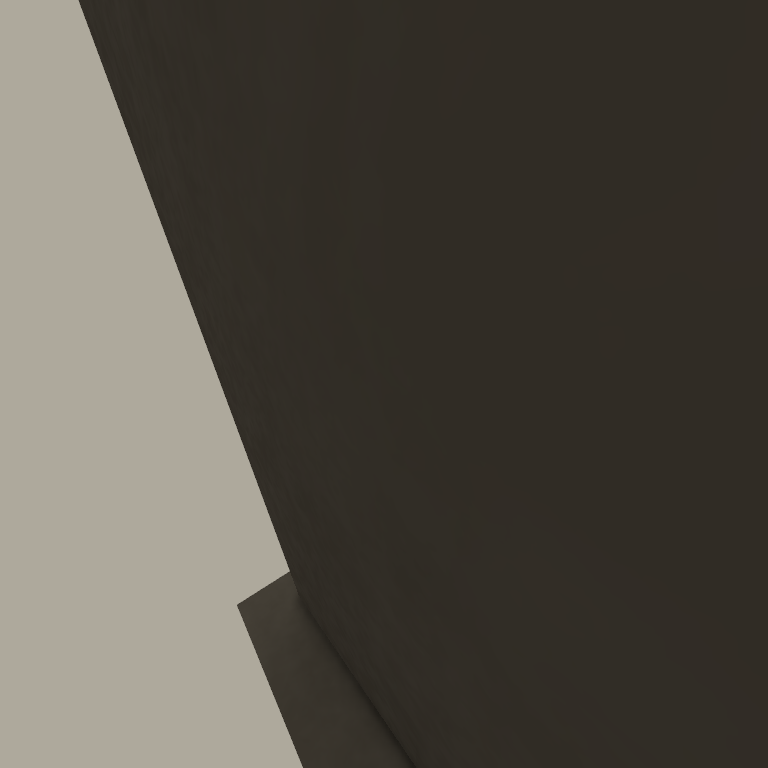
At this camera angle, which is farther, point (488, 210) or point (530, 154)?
point (488, 210)

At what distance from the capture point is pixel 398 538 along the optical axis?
431mm

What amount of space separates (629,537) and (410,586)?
321mm

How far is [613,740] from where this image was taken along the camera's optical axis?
0.833ft

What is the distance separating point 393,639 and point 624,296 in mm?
609

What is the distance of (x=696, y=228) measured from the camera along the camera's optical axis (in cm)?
13.1

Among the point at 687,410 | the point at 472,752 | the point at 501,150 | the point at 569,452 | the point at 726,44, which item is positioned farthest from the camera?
the point at 472,752

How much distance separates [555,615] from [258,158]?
1.595 feet

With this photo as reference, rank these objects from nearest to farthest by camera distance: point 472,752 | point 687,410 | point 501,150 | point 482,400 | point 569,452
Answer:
1. point 687,410
2. point 501,150
3. point 569,452
4. point 482,400
5. point 472,752

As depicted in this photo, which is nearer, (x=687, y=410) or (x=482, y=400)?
(x=687, y=410)

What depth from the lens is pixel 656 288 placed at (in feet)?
0.48

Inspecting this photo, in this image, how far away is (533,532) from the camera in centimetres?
24.8

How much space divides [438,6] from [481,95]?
49 millimetres

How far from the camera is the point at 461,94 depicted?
0.606 ft

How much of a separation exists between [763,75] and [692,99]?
0.054 ft

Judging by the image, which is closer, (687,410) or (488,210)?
(687,410)

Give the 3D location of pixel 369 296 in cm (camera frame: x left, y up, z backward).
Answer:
(1.2, 7.3, -31.1)

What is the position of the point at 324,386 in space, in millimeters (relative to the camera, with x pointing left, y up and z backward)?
(73, -3, -457)

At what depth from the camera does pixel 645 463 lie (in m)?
0.17

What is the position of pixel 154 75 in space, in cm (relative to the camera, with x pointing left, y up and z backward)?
(36.1, 48.6, -58.9)

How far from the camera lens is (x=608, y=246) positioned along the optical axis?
15.5 cm

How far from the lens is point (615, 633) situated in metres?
0.22

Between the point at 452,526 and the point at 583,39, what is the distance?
0.32 m
